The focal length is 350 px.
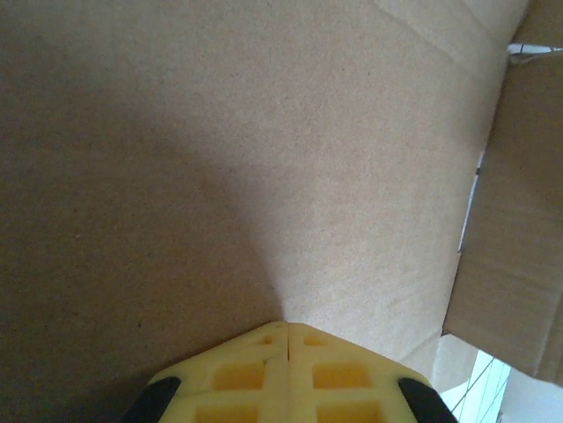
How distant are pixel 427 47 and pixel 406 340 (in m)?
0.128

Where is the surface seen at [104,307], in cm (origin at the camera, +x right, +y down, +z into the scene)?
(-3.1, 1.6, 6.0)

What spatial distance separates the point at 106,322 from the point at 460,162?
0.527 feet

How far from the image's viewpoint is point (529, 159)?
0.561 ft

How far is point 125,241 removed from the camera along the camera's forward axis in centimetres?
6.0

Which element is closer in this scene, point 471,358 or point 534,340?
point 534,340

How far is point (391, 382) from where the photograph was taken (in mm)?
63

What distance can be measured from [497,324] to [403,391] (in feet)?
0.542

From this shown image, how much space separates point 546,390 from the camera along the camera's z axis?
0.547 m

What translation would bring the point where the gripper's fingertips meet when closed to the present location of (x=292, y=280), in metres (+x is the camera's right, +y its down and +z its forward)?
(0.002, -0.016, 0.000)

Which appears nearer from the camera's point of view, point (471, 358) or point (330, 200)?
point (330, 200)

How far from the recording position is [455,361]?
25.7 cm

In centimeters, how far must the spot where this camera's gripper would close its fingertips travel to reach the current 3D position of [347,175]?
4.9

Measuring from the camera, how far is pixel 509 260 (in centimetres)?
18.2

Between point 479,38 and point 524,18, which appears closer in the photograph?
point 479,38

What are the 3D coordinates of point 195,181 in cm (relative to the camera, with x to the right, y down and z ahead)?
(-1.6, -0.6, 6.6)

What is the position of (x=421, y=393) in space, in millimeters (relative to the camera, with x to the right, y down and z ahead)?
(25, 31, 60)

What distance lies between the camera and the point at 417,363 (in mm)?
186

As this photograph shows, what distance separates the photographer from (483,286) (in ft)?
0.631

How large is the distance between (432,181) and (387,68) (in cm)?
6.0

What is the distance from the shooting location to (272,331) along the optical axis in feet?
0.277

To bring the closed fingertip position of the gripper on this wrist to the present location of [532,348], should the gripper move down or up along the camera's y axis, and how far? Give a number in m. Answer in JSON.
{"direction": "down", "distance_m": 0.036}

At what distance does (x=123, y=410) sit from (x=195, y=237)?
0.037m

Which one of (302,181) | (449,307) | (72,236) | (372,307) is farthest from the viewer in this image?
(449,307)

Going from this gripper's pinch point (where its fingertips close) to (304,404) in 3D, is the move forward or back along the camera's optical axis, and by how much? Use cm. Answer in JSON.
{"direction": "back", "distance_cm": 3.6}

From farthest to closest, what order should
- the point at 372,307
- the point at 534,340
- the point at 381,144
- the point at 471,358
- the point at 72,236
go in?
the point at 471,358 > the point at 534,340 > the point at 372,307 > the point at 381,144 > the point at 72,236

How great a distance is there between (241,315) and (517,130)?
0.173 metres
